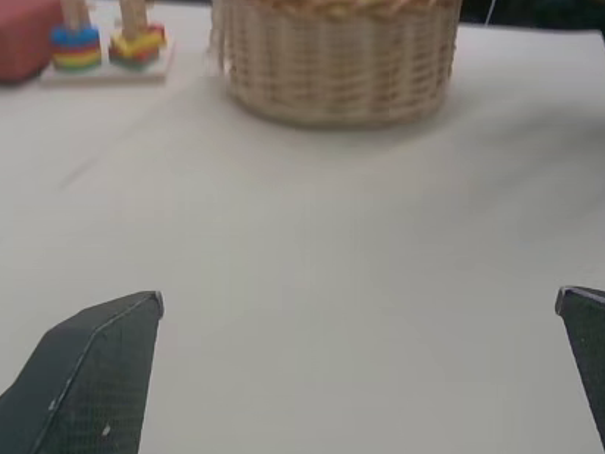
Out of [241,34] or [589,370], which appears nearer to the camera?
[589,370]

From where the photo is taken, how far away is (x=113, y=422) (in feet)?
0.25

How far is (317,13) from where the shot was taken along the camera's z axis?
410mm

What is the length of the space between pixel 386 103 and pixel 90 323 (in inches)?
15.68

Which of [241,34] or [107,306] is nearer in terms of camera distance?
[107,306]

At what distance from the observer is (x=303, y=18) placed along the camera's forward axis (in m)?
0.41

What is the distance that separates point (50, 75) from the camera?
1.870ft

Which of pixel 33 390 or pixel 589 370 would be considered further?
pixel 589 370

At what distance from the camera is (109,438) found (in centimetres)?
7.3

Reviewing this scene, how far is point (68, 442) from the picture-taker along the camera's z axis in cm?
6.2

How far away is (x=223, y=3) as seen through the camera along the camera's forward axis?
456mm

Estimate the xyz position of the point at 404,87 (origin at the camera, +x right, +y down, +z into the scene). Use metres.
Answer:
(0.077, -0.105, 0.445)

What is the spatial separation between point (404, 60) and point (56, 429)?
1.352 ft

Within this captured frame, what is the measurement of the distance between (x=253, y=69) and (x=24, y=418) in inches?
16.62

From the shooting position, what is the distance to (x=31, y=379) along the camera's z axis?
0.215 feet

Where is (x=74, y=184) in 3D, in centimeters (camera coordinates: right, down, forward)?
(-15.7, -2.9, 39.8)

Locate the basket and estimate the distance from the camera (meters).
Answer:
(332, 50), 0.424 meters

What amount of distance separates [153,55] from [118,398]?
545mm
